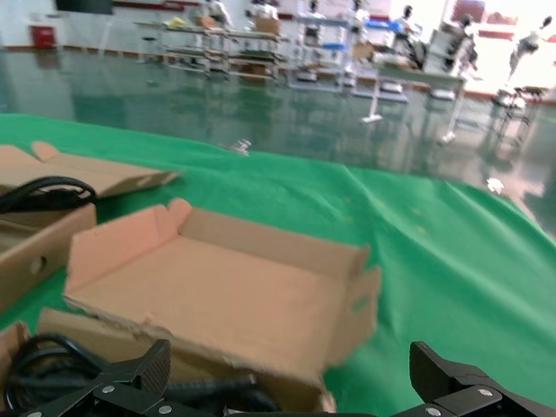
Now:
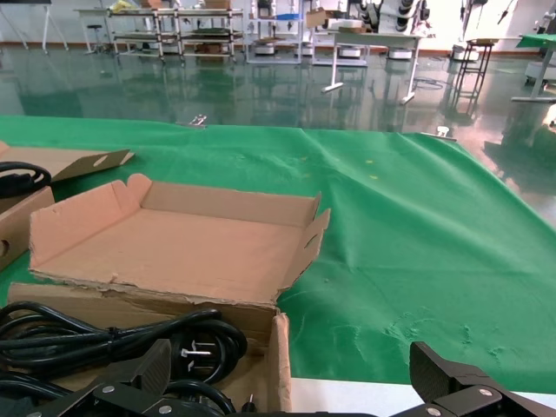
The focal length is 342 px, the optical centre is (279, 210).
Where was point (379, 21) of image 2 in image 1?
[425, 59]
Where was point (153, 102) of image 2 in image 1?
[193, 115]
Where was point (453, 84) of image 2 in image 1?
[494, 128]
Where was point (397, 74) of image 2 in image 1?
[437, 112]
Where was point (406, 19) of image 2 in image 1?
[452, 60]
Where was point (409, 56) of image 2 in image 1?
[452, 96]
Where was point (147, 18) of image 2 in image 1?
[198, 36]
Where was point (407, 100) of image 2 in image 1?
[447, 141]
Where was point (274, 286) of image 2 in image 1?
[320, 356]
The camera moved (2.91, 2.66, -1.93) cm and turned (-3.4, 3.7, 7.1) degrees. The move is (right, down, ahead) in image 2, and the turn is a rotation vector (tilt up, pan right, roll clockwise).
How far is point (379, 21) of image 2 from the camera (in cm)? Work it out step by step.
In image 1: (425, 59)
Lens distortion: small
Without the rotation = (425, 59) rotated by (3.4, -3.7, -7.1) degrees = (383, 22)
Shift in x = 383 - 379 = 4 px, too small to triangulate
Depth by eye ≈ 275.3 cm
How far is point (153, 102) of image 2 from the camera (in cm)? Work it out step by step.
In image 1: (193, 115)
Lens distortion: small
Without the rotation = (193, 115) rotated by (3.4, -3.7, -7.1) degrees = (154, 104)
Shift in y = 104 - 102 = 2 px, too small to triangulate
Depth by eye ≈ 348.1 cm
